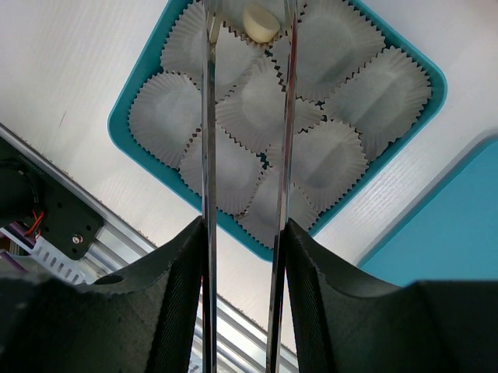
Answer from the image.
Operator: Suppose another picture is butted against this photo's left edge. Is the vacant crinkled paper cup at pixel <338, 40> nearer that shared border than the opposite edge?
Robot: no
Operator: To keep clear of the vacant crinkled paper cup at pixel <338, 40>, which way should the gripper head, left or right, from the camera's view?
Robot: left
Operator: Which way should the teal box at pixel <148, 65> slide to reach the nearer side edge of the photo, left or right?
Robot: left
